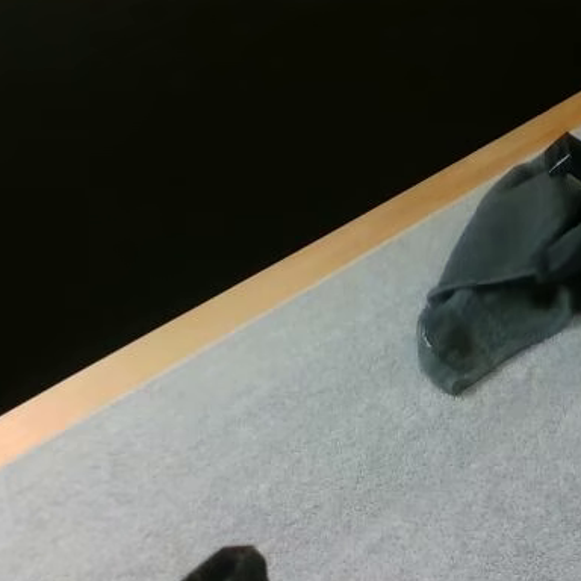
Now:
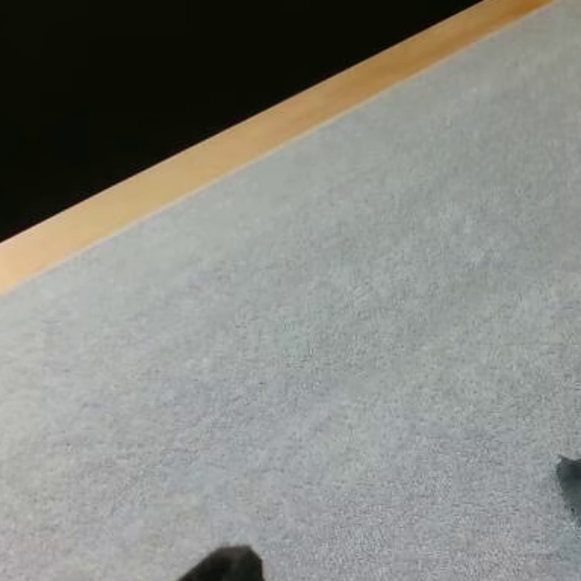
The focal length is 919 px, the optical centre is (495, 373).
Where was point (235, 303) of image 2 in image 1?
[289, 428]
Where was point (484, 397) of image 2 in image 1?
[533, 513]
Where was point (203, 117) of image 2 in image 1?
[256, 250]
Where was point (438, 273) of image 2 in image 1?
[483, 390]
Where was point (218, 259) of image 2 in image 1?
[273, 386]
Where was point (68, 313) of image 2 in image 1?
[132, 445]
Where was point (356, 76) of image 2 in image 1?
[398, 205]
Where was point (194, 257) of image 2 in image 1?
[250, 385]
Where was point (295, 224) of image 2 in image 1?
[345, 349]
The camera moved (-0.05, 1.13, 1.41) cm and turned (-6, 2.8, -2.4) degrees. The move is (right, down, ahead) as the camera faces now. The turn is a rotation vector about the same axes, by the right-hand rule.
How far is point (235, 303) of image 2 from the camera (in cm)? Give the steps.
Same point in image 1: (289, 428)
Lens distortion: small
Corrected for the turn = (289, 428) rotated by (6, -2.8, 2.4) degrees = (241, 322)
Disparity in y = 322 - 303 = 19 px
Pixels from centre = 322 - 373 = -51 px
Depth = (focal length * move down - pixels from centre * move ahead) / disparity = (919 * 1.13 - (-51) * 1.41) / 19 = (1038.47 - (-71.91)) / 19 = 1110.38 / 19 = 58.4 cm
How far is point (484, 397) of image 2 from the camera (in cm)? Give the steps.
Same point in image 1: (533, 513)
Lens distortion: small
Corrected for the turn = (533, 513) rotated by (6, -2.8, 2.4) degrees = (484, 416)
Disparity in y = 416 - 397 = 19 px
Pixels from centre = 416 - 373 = 43 px
Depth = (focal length * move down - pixels from centre * move ahead) / disparity = (919 * 1.13 - 43 * 1.41) / 19 = (1038.47 - 60.63) / 19 = 977.84 / 19 = 51.5 cm
